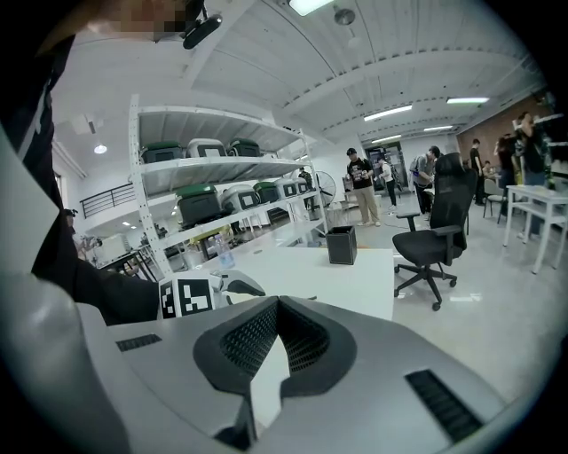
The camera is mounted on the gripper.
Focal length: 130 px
<question>Farther one, the surface at (369, 123) or the surface at (364, 265)?</question>
<answer>surface at (369, 123)</answer>
<question>I want to know how far the surface at (240, 126) is from the camera. [feet] Leave out the unit.</question>
<answer>3</answer>
<question>Say the depth of the surface at (283, 194). [feet] Leave out the unit.</question>
<answer>5</answer>
<question>Can you tell how far the surface at (277, 167) is from the camera? [feet] Leave out the unit.</question>
<answer>5</answer>
